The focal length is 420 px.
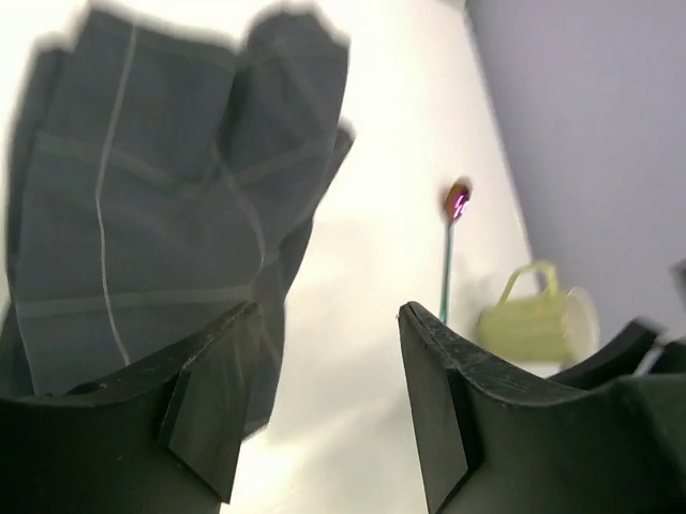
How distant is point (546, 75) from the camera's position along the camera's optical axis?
64.7cm

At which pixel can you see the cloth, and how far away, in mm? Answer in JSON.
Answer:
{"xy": [161, 214], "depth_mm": 286}

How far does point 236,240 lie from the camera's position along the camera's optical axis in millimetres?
318

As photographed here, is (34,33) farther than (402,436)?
No

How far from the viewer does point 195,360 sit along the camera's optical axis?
0.092 m

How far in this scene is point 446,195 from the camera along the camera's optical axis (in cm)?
53.0

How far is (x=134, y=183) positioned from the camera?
0.275 m

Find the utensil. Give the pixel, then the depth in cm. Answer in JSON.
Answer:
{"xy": [450, 251], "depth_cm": 51.2}

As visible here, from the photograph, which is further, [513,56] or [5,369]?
[513,56]

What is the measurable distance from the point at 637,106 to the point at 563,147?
104 millimetres

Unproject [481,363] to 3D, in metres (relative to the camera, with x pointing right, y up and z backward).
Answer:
(0.029, -0.021, -0.089)

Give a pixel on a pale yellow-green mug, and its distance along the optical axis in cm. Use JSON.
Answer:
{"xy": [536, 317], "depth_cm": 45.5}

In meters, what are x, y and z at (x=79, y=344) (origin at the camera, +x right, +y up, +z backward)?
(-0.154, -0.047, -0.239)

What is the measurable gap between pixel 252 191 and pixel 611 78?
553 mm

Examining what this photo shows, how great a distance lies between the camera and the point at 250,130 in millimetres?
345

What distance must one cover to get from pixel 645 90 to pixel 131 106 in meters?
0.630

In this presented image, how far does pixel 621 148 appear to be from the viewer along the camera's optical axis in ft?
1.936

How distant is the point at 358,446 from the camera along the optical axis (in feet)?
1.179

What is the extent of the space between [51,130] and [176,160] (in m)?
0.075

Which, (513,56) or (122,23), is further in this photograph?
(513,56)
